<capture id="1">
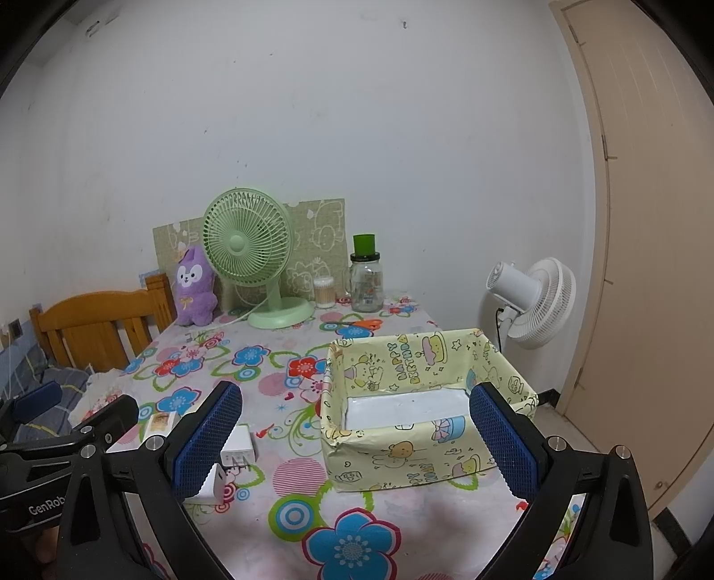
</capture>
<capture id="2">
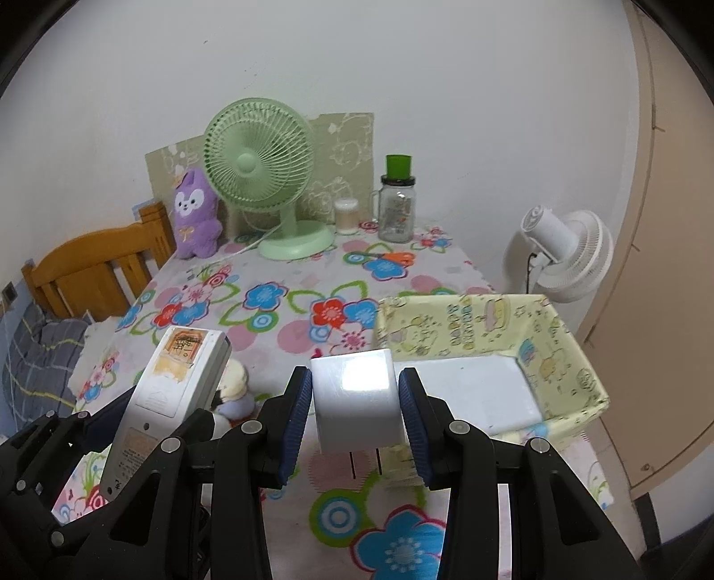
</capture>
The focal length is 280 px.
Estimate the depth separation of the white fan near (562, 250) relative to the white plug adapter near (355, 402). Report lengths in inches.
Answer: 17.6 inches
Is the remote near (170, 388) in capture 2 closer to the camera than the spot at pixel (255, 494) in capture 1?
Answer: yep
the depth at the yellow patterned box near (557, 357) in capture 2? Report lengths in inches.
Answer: 8.6 inches
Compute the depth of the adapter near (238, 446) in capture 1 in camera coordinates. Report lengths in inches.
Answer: 10.2 inches
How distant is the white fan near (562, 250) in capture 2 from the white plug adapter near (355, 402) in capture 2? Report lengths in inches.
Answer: 28.6 inches
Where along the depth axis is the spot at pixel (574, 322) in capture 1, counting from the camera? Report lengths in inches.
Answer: 37.3 inches
